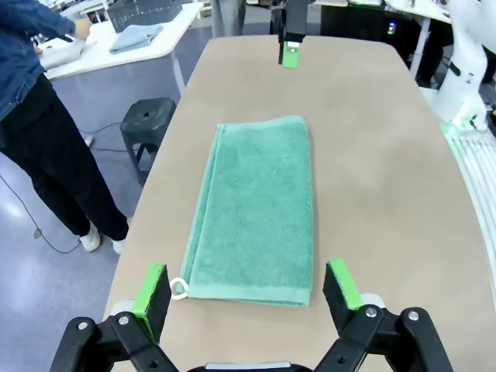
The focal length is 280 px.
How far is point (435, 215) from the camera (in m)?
0.39
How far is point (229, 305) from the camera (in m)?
0.35
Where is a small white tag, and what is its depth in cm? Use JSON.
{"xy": [178, 289], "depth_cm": 36.3}
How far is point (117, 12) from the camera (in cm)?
93.4
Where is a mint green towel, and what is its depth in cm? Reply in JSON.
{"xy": [259, 205], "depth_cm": 43.2}
